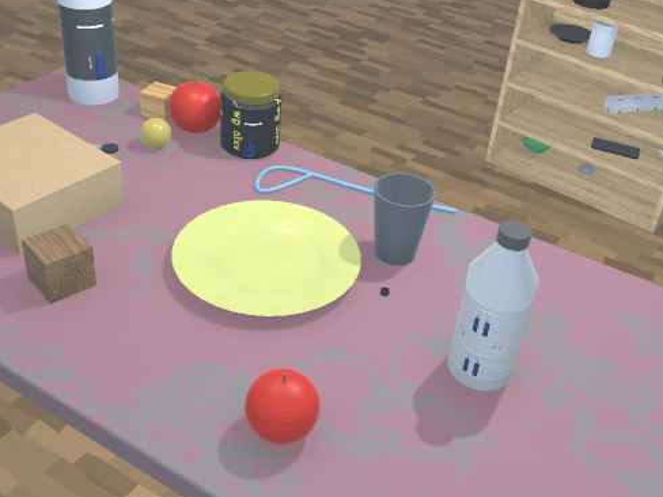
Prompt: From where this photo was taken, how far away is the surface at column 484, row 288? Reply in plain English.
Response: The camera is 73.5 cm from the surface at column 484, row 288.

Prompt: Which is further into the scene, the cup @ column 400, row 220 or the surface at column 283, row 201? Reply in plain English.
Response: Probably the surface at column 283, row 201.

Prompt: the depth at the plate @ column 265, row 258? Reply in plain English.
Response: 93.4 cm from the camera.

Prompt: In this picture, how far from the camera is the surface at column 242, row 277? Reply in plain English.
Response: 90.3 cm.

